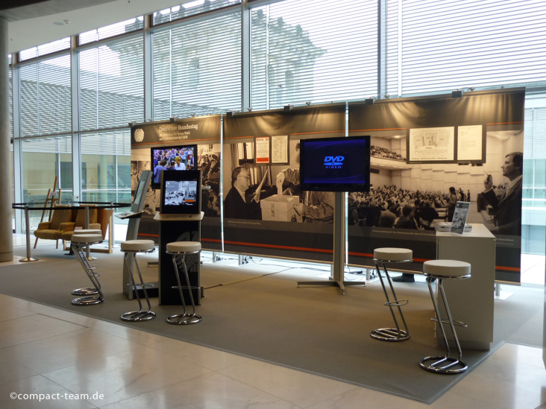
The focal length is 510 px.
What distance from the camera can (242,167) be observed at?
7.98 metres

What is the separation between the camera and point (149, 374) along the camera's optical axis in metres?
3.65

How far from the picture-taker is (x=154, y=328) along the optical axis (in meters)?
4.82

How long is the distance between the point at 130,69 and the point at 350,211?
20.1ft

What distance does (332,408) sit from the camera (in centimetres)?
307

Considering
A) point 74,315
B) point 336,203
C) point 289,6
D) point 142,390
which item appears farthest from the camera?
point 289,6

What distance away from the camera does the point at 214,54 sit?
917cm

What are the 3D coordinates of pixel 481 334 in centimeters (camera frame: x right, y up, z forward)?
(170, -106, 413)

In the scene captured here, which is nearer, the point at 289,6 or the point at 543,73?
the point at 543,73

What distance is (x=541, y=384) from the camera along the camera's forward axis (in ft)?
11.3

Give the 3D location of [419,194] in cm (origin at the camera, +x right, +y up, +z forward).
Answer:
(185, 13, 639)

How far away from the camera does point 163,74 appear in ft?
32.7

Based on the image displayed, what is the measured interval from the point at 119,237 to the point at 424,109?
7.43 meters

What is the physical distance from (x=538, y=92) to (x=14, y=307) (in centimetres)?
663

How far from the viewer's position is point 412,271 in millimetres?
6398

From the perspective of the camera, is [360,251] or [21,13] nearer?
[360,251]

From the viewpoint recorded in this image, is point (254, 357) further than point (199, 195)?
No

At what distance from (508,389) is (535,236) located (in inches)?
139

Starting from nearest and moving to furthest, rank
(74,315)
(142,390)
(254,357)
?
(142,390), (254,357), (74,315)

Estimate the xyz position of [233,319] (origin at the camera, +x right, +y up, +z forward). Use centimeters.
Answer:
(-40, -116, 512)

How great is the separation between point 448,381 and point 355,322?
5.23 ft

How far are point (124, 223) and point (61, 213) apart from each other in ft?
5.53

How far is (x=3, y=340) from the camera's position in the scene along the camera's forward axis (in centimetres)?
445
